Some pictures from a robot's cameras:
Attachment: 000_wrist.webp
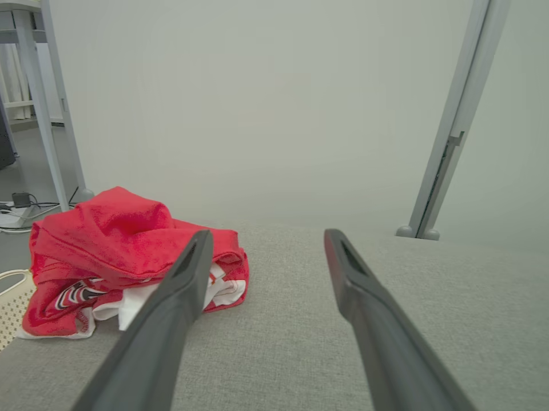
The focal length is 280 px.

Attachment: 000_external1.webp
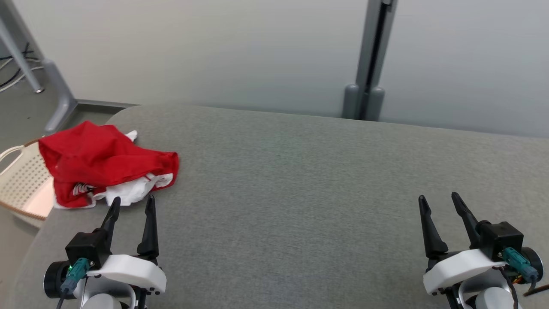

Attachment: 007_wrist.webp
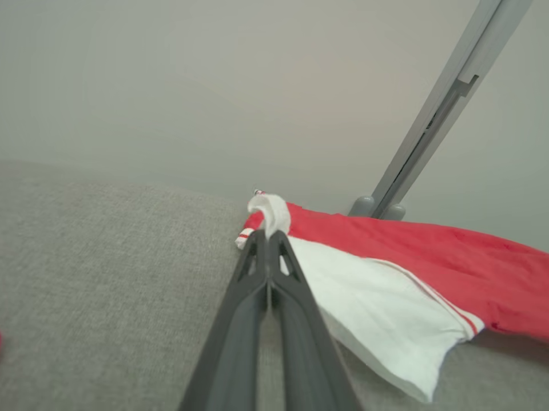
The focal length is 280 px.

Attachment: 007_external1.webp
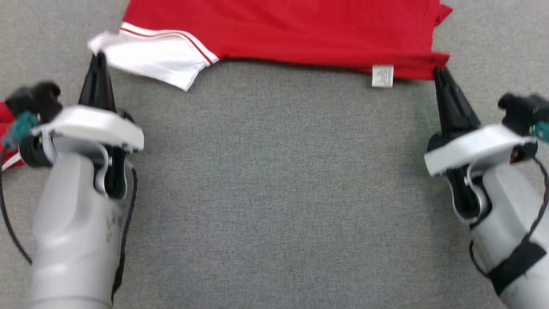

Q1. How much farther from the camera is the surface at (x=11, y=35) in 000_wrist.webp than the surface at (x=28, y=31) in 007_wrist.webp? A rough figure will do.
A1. 528 mm

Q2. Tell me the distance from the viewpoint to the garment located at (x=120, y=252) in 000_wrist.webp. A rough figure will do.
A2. 213 mm

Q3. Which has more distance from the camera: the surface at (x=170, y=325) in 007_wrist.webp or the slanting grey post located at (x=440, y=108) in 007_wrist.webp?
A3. the slanting grey post located at (x=440, y=108) in 007_wrist.webp

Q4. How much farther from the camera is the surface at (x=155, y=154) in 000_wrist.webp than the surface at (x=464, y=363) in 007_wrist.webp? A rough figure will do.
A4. 636 mm

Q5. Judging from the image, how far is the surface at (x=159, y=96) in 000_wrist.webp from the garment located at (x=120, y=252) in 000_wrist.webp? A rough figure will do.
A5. 637 mm

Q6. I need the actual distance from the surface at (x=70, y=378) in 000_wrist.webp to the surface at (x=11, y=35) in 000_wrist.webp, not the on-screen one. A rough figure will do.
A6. 1317 mm

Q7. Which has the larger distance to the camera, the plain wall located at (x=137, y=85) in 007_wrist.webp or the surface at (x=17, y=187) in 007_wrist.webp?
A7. the plain wall located at (x=137, y=85) in 007_wrist.webp

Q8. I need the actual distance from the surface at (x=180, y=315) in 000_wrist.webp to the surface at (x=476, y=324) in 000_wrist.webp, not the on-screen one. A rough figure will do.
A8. 314 mm

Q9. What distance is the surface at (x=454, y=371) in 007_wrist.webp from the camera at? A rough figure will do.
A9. 160 mm

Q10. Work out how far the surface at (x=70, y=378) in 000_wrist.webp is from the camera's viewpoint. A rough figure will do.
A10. 211 mm

